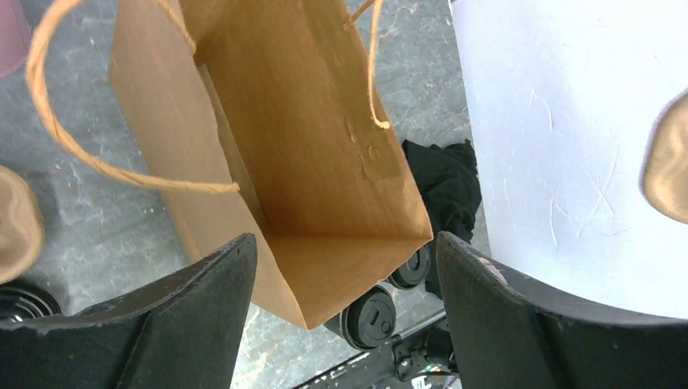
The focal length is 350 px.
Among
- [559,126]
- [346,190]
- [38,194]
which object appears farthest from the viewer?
[559,126]

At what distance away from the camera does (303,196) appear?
0.39 metres

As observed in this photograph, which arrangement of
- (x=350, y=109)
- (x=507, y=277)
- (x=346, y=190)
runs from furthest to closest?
(x=346, y=190), (x=350, y=109), (x=507, y=277)

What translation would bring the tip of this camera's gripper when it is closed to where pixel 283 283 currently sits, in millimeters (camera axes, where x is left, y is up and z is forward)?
(36, -31, 50)

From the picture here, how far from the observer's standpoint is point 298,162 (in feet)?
1.23

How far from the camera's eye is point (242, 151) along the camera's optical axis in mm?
470

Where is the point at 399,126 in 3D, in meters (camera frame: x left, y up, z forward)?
(-0.100, 0.139, 0.699)

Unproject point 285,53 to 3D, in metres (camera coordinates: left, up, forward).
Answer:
(0.060, 0.132, 0.324)

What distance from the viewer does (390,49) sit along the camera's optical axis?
0.70 metres

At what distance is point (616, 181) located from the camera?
672 millimetres

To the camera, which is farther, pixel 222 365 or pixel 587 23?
pixel 587 23

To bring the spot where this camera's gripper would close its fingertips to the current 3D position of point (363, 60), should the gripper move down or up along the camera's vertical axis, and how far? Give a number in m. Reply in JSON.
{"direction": "up", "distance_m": 0.117}

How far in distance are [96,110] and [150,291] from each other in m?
0.42

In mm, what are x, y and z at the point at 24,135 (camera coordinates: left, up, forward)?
(339, 63, 363)

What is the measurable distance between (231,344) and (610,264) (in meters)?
0.82

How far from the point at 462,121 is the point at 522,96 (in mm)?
139

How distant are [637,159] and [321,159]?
0.64m

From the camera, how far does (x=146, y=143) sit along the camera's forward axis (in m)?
0.38

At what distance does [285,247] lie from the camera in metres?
0.40

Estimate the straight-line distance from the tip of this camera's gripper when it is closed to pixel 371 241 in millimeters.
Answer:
174

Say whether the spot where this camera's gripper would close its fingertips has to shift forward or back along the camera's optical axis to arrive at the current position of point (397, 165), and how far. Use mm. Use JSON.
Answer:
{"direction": "forward", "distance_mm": 120}

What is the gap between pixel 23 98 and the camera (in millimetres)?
365

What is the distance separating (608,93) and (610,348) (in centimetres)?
79.4

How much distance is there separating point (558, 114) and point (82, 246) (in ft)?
2.78

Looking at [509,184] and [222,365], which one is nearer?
[222,365]

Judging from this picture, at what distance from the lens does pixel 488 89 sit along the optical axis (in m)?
0.85
